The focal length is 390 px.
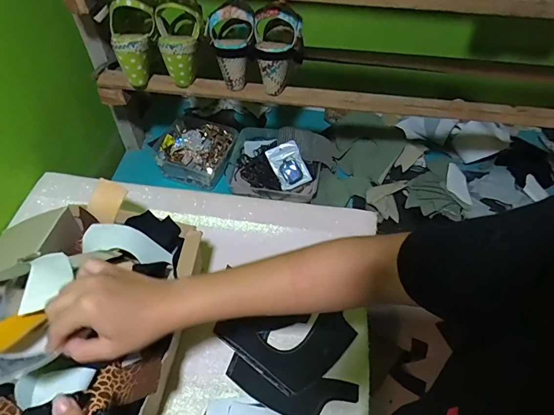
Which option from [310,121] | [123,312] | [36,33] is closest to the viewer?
[123,312]

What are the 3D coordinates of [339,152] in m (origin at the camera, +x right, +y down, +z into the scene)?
(0.147, -0.130, 0.914)

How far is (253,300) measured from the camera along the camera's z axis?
0.362 metres

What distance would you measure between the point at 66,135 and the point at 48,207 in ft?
0.667

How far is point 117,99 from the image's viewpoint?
29.65 inches

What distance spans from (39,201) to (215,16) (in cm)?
43.6

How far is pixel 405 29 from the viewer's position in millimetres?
849

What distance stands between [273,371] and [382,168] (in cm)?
54.9

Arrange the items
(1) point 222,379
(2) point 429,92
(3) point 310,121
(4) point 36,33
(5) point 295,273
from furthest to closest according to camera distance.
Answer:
1. (3) point 310,121
2. (2) point 429,92
3. (4) point 36,33
4. (1) point 222,379
5. (5) point 295,273

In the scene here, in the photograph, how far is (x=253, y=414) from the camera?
49.1 cm

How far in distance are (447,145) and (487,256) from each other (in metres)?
0.771

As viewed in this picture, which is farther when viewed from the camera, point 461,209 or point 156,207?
point 461,209

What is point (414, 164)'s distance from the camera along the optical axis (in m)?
0.917

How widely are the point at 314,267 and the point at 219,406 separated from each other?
255 millimetres

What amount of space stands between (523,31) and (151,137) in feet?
2.786

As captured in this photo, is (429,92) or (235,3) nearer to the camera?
(235,3)

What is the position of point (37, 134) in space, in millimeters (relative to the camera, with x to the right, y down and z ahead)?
(-448, -138, 729)

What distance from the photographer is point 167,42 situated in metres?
0.642

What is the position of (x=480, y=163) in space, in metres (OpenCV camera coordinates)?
(0.496, -0.108, 0.947)

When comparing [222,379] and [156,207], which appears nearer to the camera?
[222,379]

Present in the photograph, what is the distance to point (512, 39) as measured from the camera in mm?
820

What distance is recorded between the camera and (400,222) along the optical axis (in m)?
0.836

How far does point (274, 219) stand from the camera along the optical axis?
0.684m
